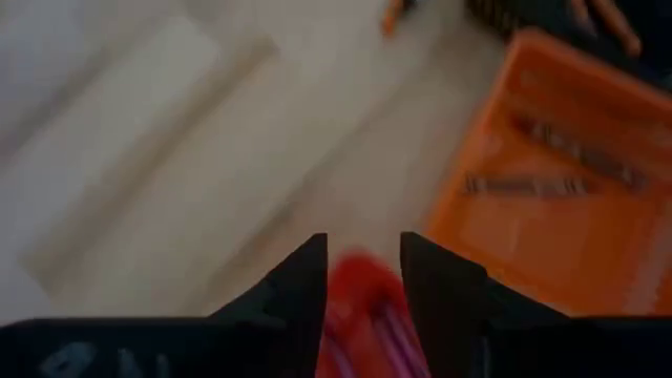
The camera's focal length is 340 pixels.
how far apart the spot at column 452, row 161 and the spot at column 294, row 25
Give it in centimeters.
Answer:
13.1 centimeters
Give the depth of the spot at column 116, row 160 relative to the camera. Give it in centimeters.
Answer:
20.3 centimeters
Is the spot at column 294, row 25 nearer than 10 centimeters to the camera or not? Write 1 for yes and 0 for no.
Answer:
0
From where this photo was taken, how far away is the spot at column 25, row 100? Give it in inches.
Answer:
8.0 inches
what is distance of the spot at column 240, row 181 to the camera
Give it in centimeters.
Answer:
20.6 centimeters
